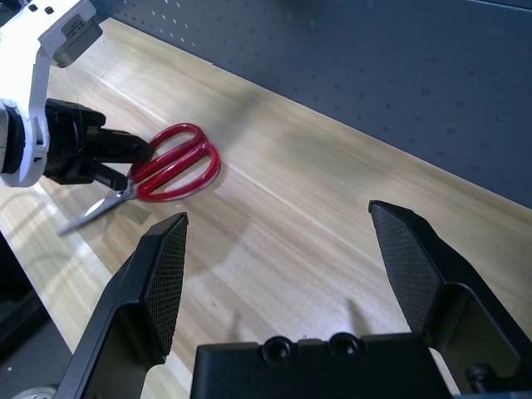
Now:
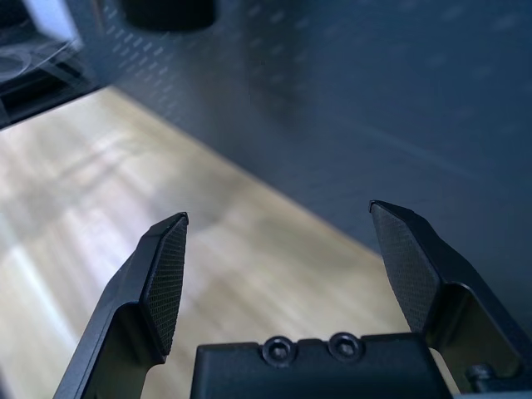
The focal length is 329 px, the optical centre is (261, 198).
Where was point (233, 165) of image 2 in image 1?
[246, 81]
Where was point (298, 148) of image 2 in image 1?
[313, 40]
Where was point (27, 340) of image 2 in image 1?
[62, 271]
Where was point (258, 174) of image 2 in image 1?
[274, 85]
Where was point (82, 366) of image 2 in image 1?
on the gripper
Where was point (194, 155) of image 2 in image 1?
[204, 76]
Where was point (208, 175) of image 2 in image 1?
[221, 95]
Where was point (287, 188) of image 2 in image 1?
[306, 95]
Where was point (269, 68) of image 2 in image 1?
out of view
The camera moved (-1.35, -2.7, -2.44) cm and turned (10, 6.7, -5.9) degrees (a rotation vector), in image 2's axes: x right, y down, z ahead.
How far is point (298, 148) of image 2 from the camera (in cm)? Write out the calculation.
Same point in image 1: (313, 40)
Lens distortion: small
Without the rotation = (313, 40) rotated by (-10, -6.7, 5.9) degrees = (284, 111)
Shift in y = 111 - 148 = -37 px
Pixels from centre = 111 - 198 = -87 px
Depth = (focal length * move down - pixels from centre * move ahead) / shift = (329 * (-2.7) - (-87) * (-2.44)) / (-37) = (-888.3 - 212.28) / (-37) = -1100.58 / (-37) = 29.7 cm
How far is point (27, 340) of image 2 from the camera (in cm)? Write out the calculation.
Same point in image 1: (62, 271)
Lens distortion: small
Without the rotation = (62, 271) rotated by (-10, -6.7, 5.9) degrees = (-19, 317)
Shift in x = -19 - 27 = -46 px
Pixels from centre = -19 - 261 = -280 px
Depth = (focal length * move right - pixels from centre * move ahead) / shift = (329 * (-1.35) - (-280) * (-2.44)) / (-46) = (-444.15 - 683.2) / (-46) = -1127.35 / (-46) = 24.5 cm
